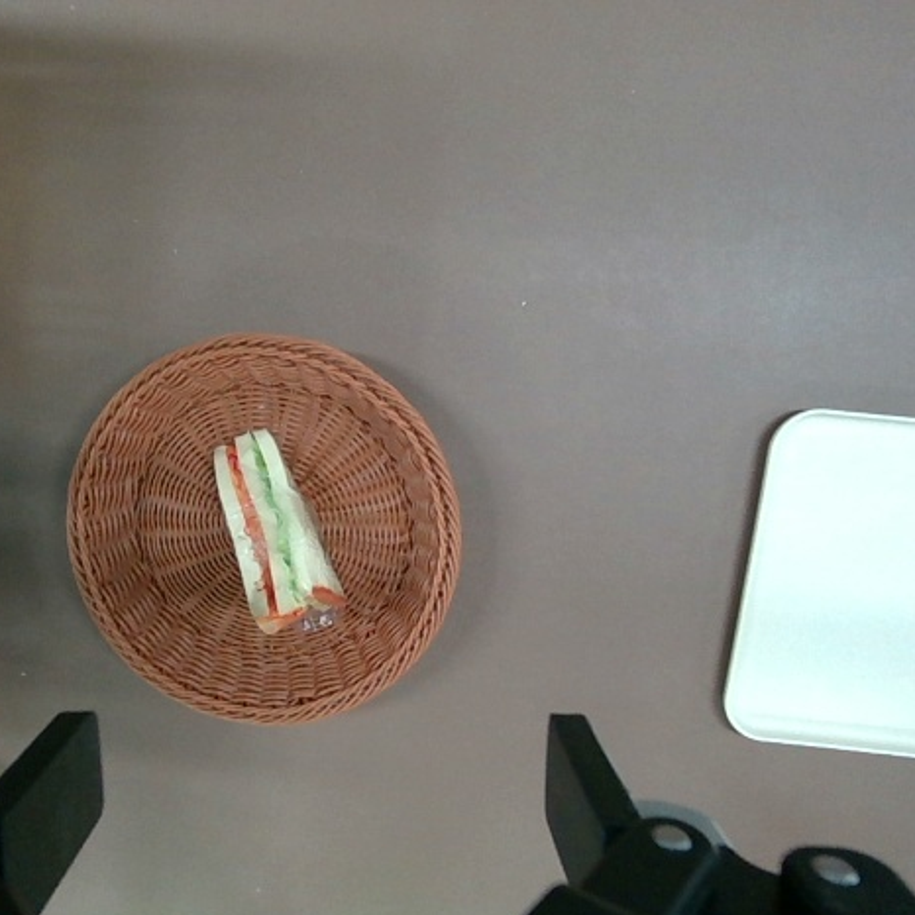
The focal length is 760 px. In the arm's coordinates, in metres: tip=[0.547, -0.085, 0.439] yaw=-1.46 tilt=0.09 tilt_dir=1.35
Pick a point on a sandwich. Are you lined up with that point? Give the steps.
Sandwich: pixel (277, 537)
Spot straight below the gripper: (411, 476)
Error right in the picture ~ -0.087 m
Error up in the picture ~ -0.033 m
Picture right, in the arm's axes = (cos(yaw), sin(yaw)) = (cos(-1.46), sin(-1.46)) = (0.111, -0.994)
Picture up, in the arm's axes = (-sin(yaw), cos(yaw)) = (0.994, 0.111)
Move = error right * picture right + error up * picture up = -0.087 * (0.111, -0.994) + (-0.033) * (0.994, 0.111) = (-0.042, 0.083) m
New position = tip + move = (0.547, -0.085) + (-0.042, 0.083) = (0.505, -0.002) m
Distance to move = sqrt((-0.042)**2 + 0.083**2) = 0.093 m
Lined up (within 0.02 m)? 0.093 >= 0.02, so no
